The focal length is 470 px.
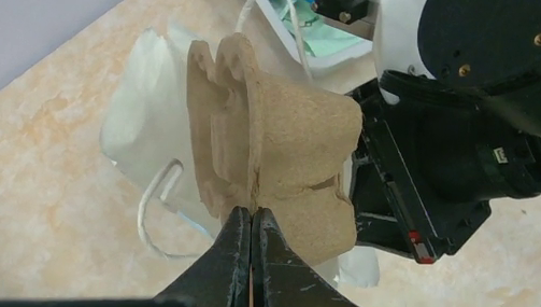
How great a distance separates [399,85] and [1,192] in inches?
23.19

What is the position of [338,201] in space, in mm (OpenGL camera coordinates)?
(24, -17, -169)

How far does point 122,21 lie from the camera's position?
708mm

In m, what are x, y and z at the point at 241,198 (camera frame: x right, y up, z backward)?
(-0.010, -0.016, -0.163)

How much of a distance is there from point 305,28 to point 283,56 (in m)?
0.05

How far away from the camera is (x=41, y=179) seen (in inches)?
24.53

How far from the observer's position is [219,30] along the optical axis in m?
0.69

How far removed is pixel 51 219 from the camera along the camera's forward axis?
60.3 cm

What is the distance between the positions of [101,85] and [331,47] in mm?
335

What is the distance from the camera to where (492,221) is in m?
0.58

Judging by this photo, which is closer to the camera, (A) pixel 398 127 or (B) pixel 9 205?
(A) pixel 398 127

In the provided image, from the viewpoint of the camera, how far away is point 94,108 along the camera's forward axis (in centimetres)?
65.7

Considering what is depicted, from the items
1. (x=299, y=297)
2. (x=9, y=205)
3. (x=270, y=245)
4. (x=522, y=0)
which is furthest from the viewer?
(x=9, y=205)

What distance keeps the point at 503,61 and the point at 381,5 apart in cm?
10.5

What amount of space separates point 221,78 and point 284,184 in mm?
44

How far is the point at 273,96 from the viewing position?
14.6 cm

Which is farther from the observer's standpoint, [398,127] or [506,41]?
[398,127]

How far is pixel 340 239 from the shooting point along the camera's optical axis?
16.9 centimetres

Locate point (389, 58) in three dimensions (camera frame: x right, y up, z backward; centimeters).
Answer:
(5.8, 4.6, -23.0)

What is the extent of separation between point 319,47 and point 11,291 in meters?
0.50

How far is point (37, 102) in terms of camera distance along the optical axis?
665 millimetres

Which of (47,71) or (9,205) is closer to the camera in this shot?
(9,205)

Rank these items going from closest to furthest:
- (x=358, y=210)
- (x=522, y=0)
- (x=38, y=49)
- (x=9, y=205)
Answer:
(x=522, y=0) < (x=358, y=210) < (x=9, y=205) < (x=38, y=49)
